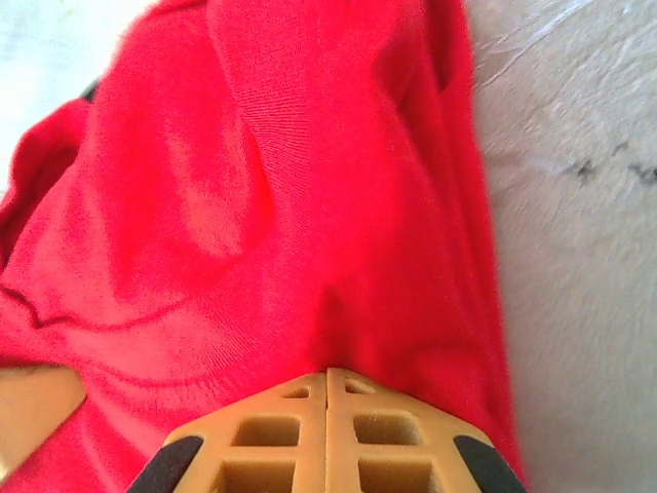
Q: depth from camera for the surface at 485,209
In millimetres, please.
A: around 80 millimetres
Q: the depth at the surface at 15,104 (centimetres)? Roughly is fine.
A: around 34 centimetres
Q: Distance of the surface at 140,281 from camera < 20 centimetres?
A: yep
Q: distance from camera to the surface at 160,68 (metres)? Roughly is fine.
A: around 0.12 metres
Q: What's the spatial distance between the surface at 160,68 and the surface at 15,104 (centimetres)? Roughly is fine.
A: around 31 centimetres
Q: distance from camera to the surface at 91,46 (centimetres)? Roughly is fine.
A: around 21 centimetres
